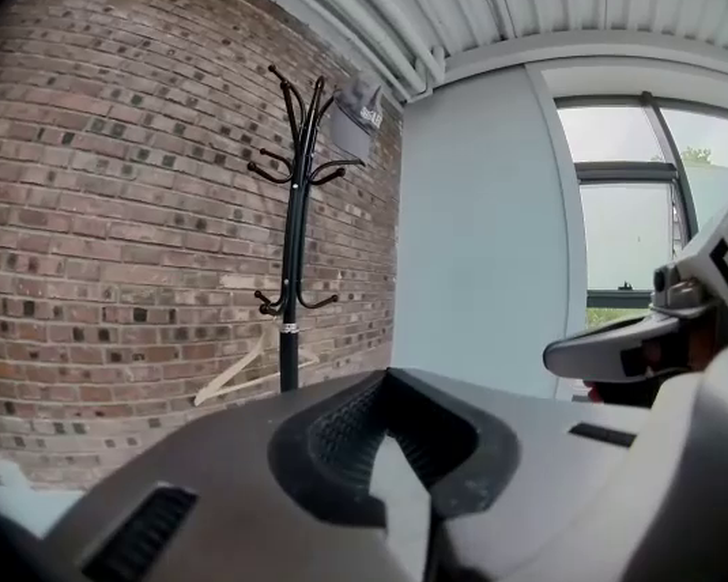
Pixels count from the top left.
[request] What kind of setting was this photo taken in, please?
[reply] Indoors, in a room
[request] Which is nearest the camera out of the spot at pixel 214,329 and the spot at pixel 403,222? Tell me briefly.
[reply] Looks like the spot at pixel 214,329.
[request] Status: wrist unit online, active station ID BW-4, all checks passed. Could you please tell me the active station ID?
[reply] BW-4
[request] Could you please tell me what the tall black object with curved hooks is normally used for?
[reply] It is normally used for hanging up coats, hats and similar items.
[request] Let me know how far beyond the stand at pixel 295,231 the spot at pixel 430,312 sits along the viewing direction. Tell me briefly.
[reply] Around 78.0 cm, I think.
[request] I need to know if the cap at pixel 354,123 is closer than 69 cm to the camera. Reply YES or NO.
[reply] YES
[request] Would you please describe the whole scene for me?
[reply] A black coat rack stands in front of a brick wall, with a grey cap and a light-coloured hanger on it. To the right are a plain pale wall and a window with a dark frame. Parts of a grey and black device fill the bottom and right edges of the view.
